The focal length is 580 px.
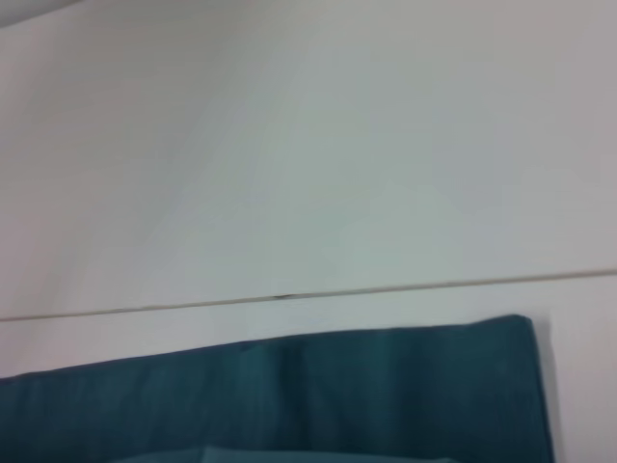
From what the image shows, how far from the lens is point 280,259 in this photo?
43.2cm

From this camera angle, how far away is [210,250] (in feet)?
1.532

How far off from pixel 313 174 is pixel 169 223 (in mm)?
135

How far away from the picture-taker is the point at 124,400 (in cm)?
39.6

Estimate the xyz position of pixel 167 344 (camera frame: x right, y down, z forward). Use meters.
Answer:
(-0.104, 0.078, 0.416)

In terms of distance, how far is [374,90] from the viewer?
53.0 centimetres

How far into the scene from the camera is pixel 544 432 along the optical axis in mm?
291

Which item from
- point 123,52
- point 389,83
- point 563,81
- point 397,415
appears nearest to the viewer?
point 397,415

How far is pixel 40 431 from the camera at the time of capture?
404 mm

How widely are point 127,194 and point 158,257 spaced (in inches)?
4.29

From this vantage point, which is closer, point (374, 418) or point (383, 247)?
point (374, 418)

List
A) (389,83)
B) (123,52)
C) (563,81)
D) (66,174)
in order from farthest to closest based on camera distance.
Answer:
(123,52), (66,174), (389,83), (563,81)

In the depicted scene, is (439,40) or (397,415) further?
(439,40)

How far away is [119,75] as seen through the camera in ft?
2.460

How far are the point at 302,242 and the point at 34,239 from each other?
0.291m

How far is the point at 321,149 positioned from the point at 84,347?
24.6 cm

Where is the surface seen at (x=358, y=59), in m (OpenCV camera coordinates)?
(0.043, -0.172, 0.574)

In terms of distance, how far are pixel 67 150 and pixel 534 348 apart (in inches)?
21.61

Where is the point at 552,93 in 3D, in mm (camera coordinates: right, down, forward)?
(180, -107, 445)

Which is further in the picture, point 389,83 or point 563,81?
point 389,83

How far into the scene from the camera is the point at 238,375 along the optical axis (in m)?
0.376

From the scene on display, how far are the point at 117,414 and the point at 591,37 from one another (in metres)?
0.455

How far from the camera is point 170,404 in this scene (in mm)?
381
